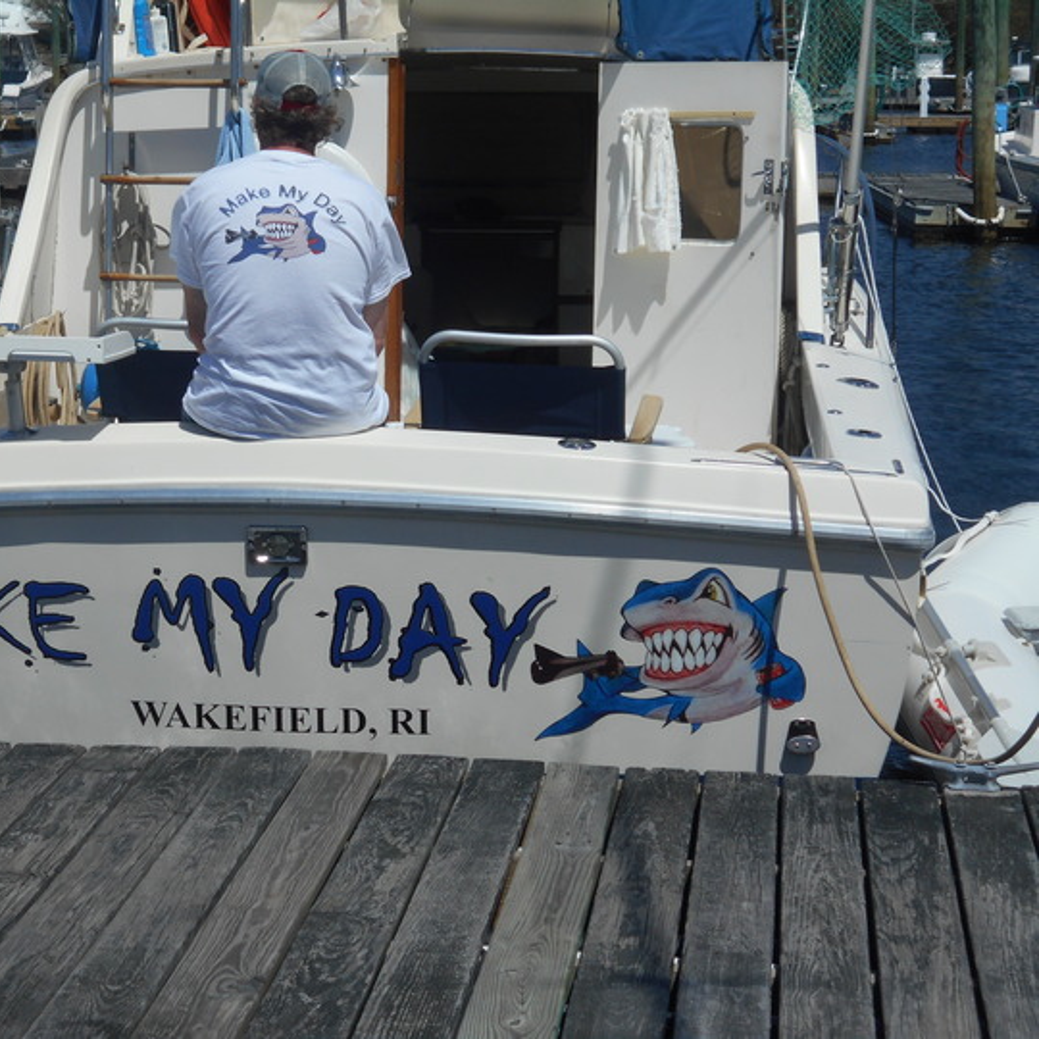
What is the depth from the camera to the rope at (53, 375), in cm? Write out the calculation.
Edge pixels: (53, 311), (59, 425)
Physical size across the line of sight ≈ 31.5 cm
Apparent size = √((59 − 53)² + (425 − 311)²) = 114 px
Focal length ≈ 3000 px
Distance = focal length × physical size / apparent size = 3000 × 31.5 / 114 = 828.9 cm
